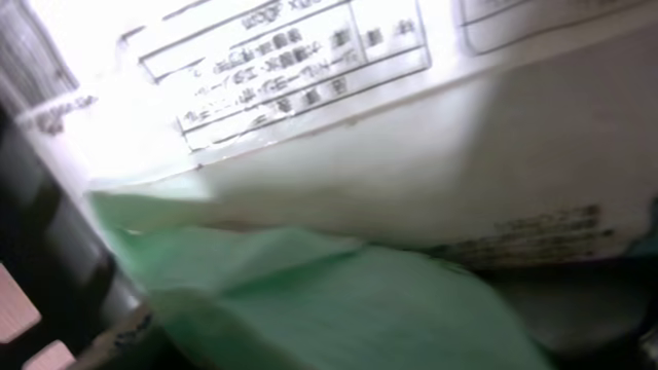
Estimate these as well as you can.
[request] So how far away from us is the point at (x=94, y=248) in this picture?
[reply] 12.9 cm
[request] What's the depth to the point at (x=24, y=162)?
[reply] 11.8 cm
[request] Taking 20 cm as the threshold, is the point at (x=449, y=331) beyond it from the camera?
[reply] No
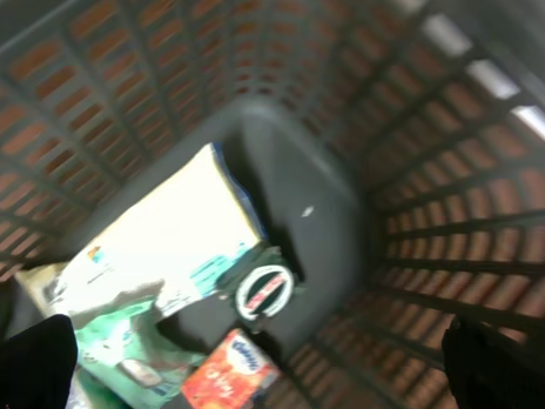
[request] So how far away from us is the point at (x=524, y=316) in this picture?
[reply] 21.1 cm
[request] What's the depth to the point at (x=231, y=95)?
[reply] 38.0 cm
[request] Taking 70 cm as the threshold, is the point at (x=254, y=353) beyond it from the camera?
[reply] No
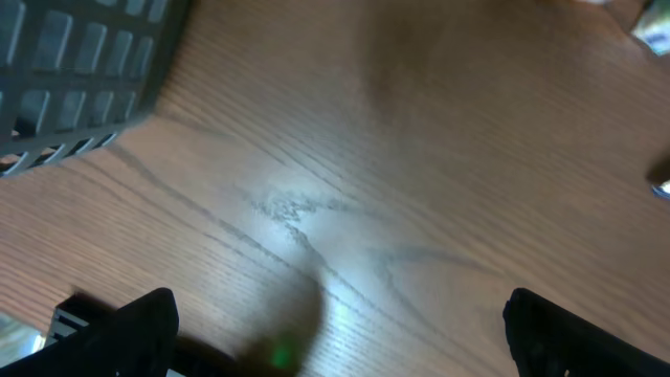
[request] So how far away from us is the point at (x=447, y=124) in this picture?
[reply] 25.3 cm
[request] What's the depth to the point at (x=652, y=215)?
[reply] 25.2 cm
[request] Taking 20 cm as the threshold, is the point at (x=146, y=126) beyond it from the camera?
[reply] Yes
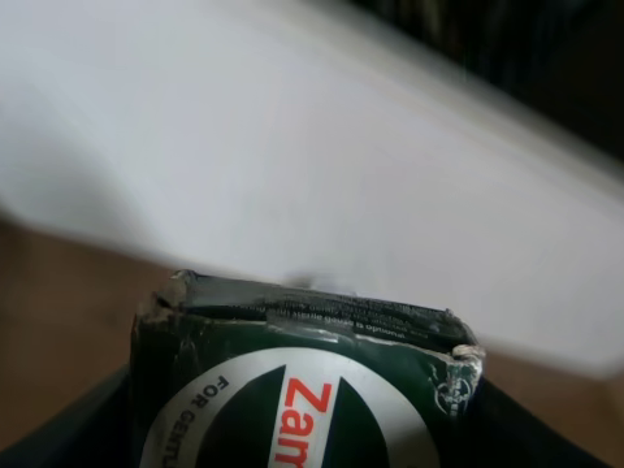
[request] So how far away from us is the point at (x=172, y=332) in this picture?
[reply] 7.0 cm
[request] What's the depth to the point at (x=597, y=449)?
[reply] 85.2 cm
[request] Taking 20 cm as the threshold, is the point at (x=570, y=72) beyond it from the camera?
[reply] Yes
